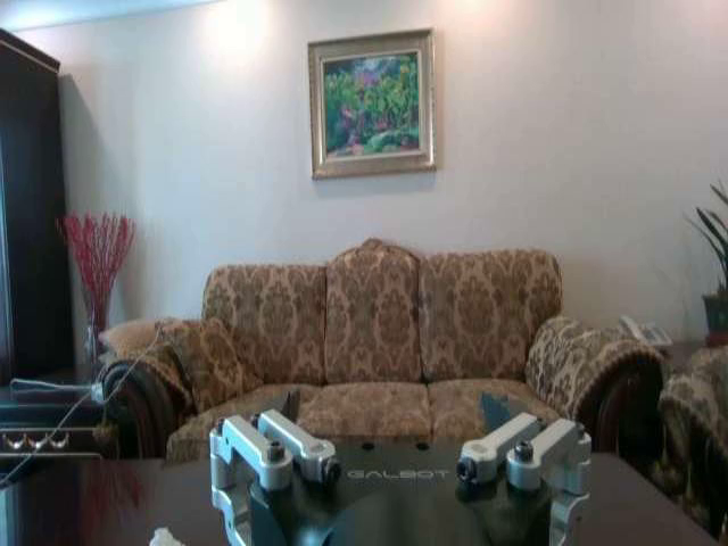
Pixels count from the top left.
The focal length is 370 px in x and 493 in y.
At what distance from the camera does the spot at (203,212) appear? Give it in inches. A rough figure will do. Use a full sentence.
The spot at (203,212) has a depth from the camera of 96 in.

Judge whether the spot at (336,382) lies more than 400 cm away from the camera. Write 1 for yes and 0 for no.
0

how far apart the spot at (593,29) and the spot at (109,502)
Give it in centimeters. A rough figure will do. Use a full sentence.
Measured point to point, the spot at (593,29) and the spot at (109,502) are 276 cm apart.

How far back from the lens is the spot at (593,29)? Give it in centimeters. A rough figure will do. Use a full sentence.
Along the camera's viewing axis, the spot at (593,29) is 214 cm out.

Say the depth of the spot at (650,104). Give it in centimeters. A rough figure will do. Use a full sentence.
The distance from the camera to the spot at (650,104) is 212 cm.

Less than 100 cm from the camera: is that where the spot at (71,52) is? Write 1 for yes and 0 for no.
0

